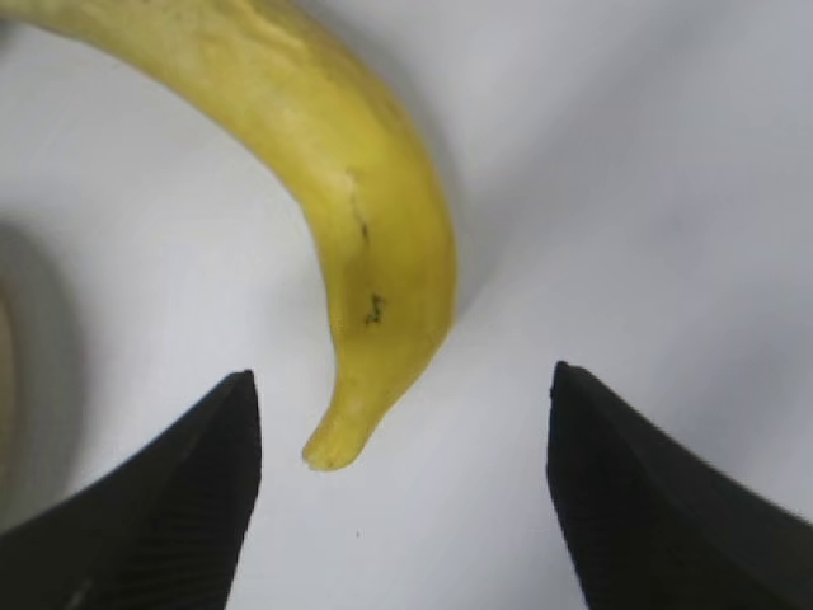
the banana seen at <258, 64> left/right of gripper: Left
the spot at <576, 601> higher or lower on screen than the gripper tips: Lower
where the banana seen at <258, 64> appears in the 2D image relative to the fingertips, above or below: Above
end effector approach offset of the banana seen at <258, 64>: 4.6 cm
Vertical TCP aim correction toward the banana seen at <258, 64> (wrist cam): Up
